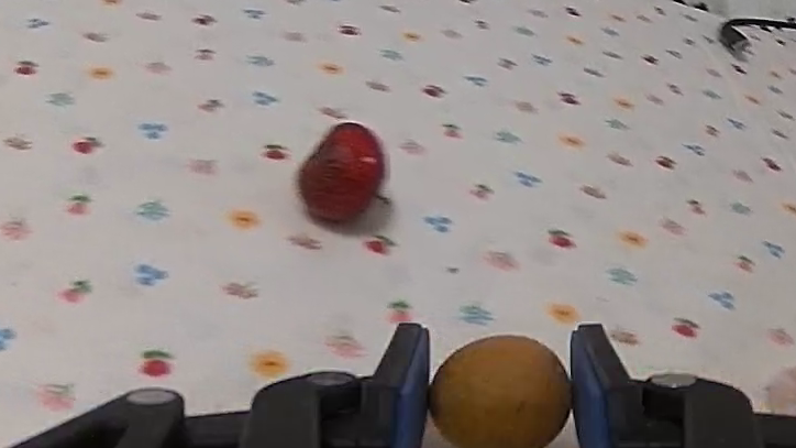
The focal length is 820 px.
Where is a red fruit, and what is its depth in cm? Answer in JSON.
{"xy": [345, 172], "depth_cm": 20.7}
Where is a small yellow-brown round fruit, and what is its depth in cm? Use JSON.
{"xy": [498, 401], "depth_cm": 13.1}
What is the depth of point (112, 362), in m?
0.16
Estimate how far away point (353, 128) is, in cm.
21.4
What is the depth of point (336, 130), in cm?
21.2
